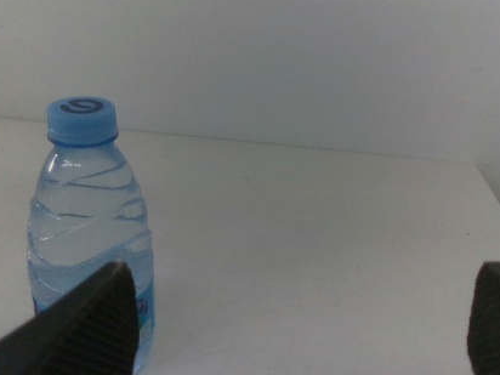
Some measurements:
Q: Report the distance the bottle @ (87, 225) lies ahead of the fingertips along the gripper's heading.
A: 0.144 m
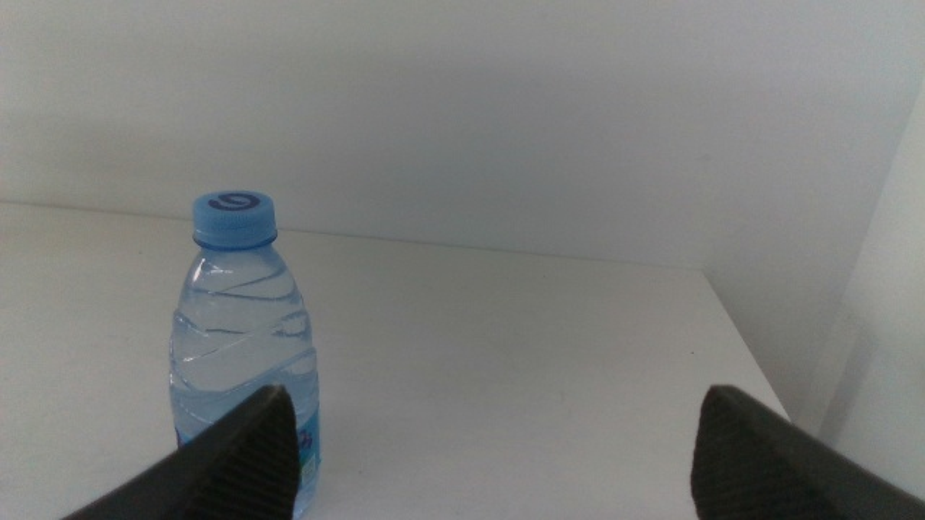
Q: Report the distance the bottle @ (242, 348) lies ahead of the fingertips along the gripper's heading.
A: 0.144 m
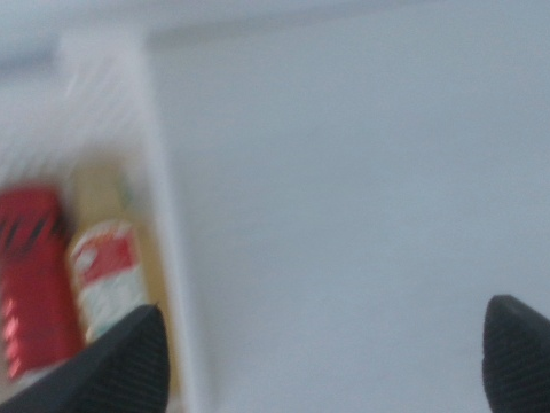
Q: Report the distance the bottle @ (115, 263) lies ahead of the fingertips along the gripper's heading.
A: 0.234 m
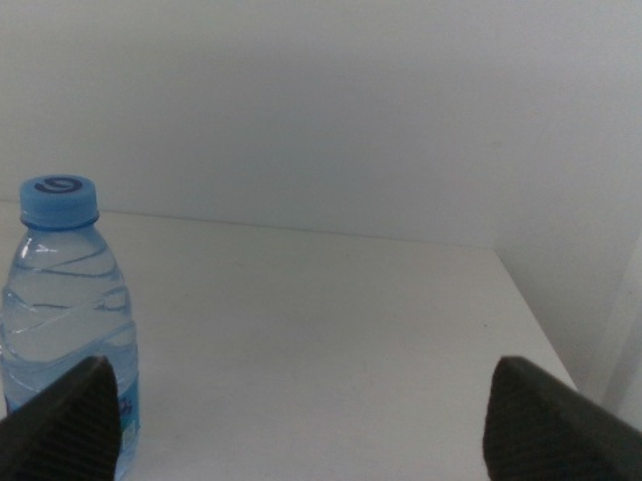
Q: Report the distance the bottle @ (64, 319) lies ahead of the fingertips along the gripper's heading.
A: 0.143 m
